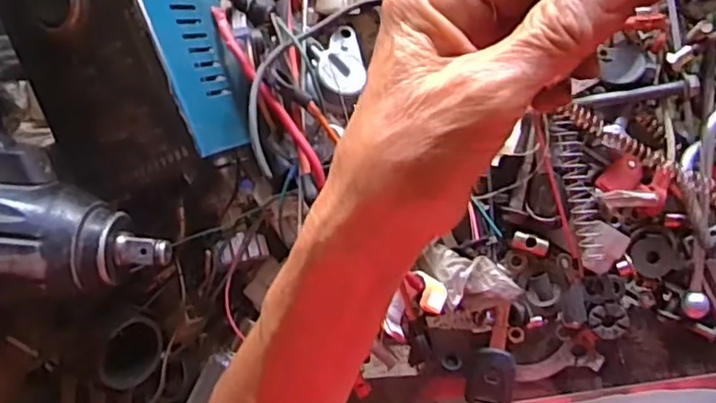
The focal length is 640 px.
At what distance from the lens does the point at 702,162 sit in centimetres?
35.5

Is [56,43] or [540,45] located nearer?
[540,45]

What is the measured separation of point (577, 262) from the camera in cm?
37.2

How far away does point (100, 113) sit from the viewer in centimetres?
32.9

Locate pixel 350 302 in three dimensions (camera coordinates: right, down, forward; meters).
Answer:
(-0.003, 0.040, 0.255)

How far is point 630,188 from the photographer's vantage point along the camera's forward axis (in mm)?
363

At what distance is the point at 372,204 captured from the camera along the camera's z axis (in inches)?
8.28

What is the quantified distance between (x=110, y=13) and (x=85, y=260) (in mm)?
118

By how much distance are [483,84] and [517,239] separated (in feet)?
0.650

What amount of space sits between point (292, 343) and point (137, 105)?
14.3 cm

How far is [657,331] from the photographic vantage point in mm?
375

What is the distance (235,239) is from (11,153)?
11.9 cm

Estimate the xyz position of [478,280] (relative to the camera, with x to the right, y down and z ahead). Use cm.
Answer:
(6.9, 4.6, 36.4)

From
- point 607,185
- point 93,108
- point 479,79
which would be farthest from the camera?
point 607,185

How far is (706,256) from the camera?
1.180 ft

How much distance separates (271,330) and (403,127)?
0.116m

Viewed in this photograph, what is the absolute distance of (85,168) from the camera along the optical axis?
1.128ft

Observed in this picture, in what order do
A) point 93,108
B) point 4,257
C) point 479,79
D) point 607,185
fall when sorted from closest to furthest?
1. point 479,79
2. point 4,257
3. point 93,108
4. point 607,185

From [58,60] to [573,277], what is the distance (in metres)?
0.306

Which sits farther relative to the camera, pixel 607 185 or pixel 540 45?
pixel 607 185

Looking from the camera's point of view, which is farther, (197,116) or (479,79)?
(197,116)

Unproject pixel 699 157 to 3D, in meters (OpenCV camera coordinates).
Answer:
(0.195, -0.025, 0.356)

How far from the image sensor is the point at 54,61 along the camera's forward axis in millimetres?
334
